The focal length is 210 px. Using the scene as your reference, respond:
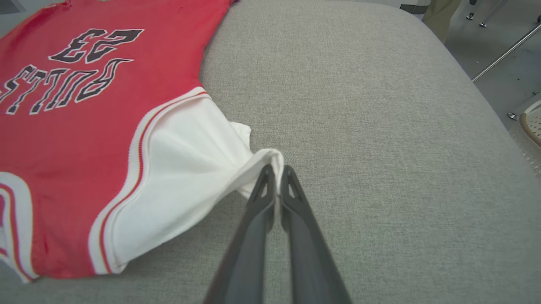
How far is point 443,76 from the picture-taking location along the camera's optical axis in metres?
0.241

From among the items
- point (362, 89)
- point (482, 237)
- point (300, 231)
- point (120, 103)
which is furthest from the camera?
point (362, 89)

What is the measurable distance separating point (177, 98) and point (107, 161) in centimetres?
7.3

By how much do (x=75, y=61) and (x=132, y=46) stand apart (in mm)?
66

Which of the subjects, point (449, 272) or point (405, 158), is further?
point (405, 158)

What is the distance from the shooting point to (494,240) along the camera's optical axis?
0.470 feet

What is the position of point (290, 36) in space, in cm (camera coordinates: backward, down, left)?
(-26.5, -14.8, -2.5)

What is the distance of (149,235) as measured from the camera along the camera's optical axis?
4.70 inches

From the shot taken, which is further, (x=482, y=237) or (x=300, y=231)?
(x=482, y=237)

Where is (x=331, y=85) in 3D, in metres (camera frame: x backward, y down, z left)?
(-0.216, -0.068, -0.064)

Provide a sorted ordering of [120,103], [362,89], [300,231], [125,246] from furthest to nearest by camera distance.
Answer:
[362,89] → [120,103] → [125,246] → [300,231]

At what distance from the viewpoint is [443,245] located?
141 millimetres

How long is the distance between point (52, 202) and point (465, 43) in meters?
1.508

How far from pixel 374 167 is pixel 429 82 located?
5.71 inches

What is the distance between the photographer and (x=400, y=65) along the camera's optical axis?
24.5 cm

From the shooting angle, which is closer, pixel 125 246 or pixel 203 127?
pixel 125 246

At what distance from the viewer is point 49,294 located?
0.406 feet

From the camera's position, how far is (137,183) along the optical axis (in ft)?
0.457

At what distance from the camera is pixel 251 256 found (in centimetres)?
6.0

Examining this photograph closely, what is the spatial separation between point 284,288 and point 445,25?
89.2cm

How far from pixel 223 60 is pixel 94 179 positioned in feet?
0.554

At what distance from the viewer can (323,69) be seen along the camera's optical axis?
0.230m

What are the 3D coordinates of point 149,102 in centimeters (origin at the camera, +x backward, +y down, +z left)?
(-18.6, -4.4, 10.9)
